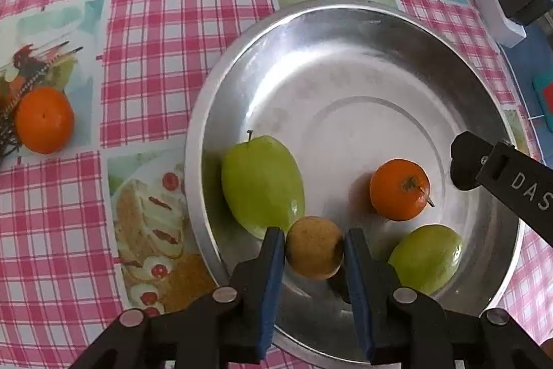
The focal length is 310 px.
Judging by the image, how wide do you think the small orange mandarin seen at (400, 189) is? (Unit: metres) 0.036 m
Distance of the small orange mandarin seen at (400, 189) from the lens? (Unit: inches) 6.5 in
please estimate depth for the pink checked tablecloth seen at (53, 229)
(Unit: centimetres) 12.4 cm
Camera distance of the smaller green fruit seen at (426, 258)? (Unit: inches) 6.1 in
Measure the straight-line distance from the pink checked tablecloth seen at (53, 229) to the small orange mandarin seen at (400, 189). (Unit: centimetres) 19.7 cm
